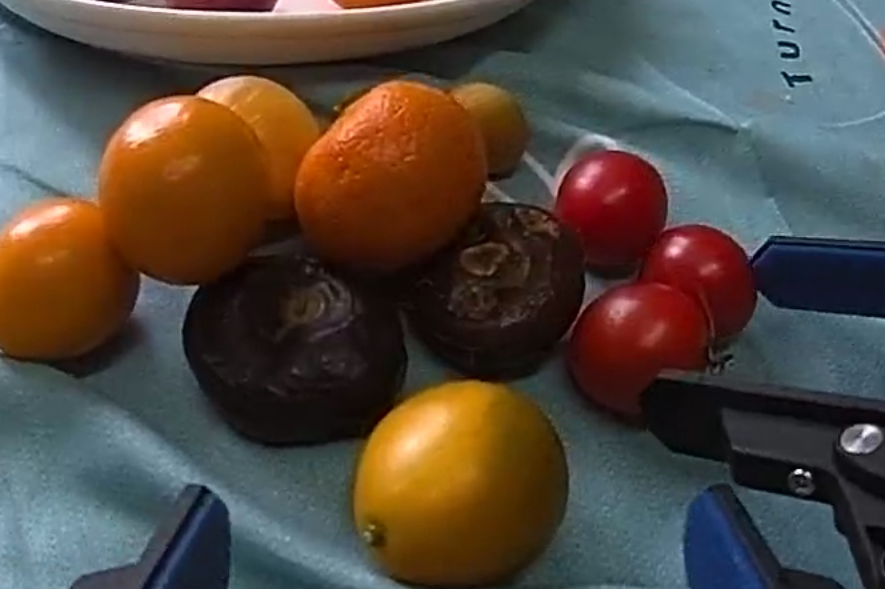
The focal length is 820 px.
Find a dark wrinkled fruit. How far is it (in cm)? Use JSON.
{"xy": [295, 355], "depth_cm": 15.8}
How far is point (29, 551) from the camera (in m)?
0.138
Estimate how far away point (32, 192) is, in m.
0.196
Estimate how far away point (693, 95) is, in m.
0.262
